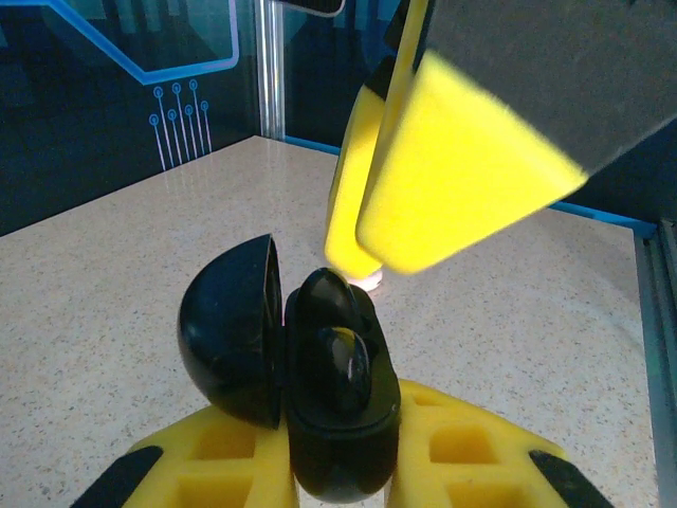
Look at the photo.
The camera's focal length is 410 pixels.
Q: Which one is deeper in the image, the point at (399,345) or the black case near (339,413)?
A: The point at (399,345).
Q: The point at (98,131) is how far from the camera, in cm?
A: 58.3 centimetres.
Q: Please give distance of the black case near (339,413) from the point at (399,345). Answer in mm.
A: 332 millimetres.
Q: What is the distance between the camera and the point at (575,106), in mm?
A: 68 millimetres.
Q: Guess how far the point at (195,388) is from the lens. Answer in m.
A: 0.335 metres.
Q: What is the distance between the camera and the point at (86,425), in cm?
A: 30.3 centimetres.
